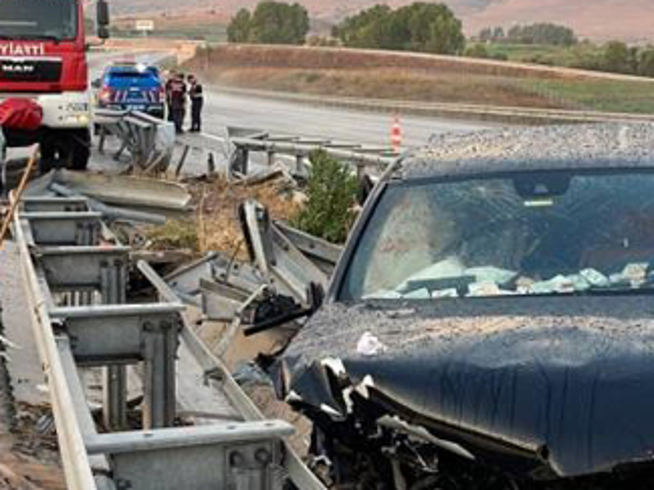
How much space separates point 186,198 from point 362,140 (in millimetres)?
20923

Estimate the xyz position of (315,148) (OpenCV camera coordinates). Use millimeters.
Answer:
(-129, -1132, 16938)

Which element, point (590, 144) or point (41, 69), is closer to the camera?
point (590, 144)

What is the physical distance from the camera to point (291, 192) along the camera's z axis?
15.7m

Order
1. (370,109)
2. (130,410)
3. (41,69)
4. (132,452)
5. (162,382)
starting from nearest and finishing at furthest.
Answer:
(132,452), (162,382), (130,410), (41,69), (370,109)

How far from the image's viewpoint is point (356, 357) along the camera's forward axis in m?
4.40

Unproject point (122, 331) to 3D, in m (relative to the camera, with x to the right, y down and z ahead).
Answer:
(-0.78, 0.33, 5.51)

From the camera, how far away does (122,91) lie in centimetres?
4276

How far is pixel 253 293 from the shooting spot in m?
8.07

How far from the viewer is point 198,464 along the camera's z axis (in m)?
3.59

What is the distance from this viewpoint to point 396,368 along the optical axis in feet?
14.1

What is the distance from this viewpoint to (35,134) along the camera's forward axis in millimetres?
22985

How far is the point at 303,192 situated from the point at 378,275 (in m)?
9.54

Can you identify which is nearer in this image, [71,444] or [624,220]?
[71,444]

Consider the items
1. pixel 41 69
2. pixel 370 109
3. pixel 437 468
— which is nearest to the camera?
pixel 437 468

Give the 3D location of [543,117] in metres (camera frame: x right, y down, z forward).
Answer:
(6.07, -3.56, 40.47)

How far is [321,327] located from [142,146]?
17891 mm

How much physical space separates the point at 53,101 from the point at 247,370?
56.2ft

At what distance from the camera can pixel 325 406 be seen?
14.2 feet

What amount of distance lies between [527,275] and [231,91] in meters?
73.6

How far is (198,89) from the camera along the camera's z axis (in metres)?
39.3

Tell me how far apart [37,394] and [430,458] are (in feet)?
14.6

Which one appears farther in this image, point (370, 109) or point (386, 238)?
point (370, 109)
